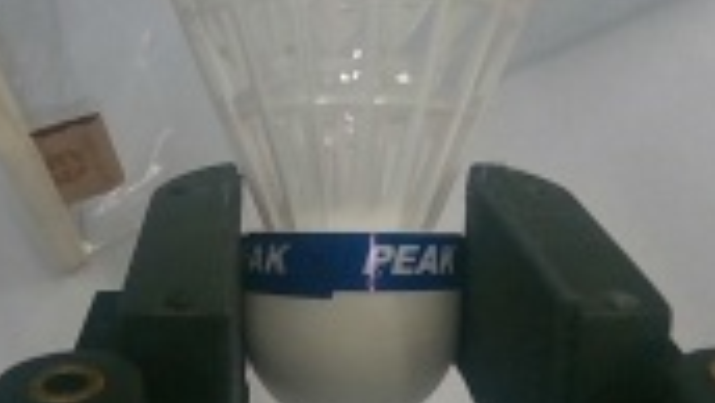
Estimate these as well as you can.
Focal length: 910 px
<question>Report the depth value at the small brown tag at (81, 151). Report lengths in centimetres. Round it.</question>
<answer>22 centimetres from the camera.</answer>
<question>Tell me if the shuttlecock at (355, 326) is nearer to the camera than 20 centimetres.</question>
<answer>Yes.</answer>
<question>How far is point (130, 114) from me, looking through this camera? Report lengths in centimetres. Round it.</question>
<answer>The camera is 28 centimetres from point (130, 114).</answer>
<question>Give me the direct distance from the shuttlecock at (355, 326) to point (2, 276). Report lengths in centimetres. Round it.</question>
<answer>Approximately 20 centimetres.</answer>
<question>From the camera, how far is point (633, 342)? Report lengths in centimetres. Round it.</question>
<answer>It's roughly 8 centimetres from the lens.</answer>
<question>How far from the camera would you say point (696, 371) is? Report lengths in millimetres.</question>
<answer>75 millimetres from the camera.</answer>
